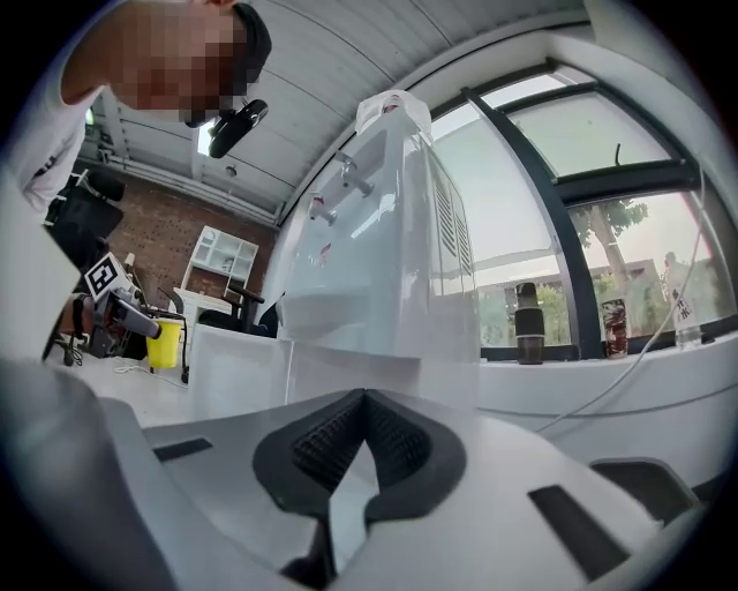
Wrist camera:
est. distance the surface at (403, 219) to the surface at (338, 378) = 20.2 centimetres
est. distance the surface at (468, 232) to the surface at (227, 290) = 333.2 centimetres
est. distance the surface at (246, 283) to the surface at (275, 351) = 304.3 centimetres
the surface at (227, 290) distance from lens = 242.8 centimetres
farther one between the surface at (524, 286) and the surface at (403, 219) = the surface at (524, 286)
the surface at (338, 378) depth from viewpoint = 21.8 centimetres
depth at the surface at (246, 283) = 262.8 centimetres
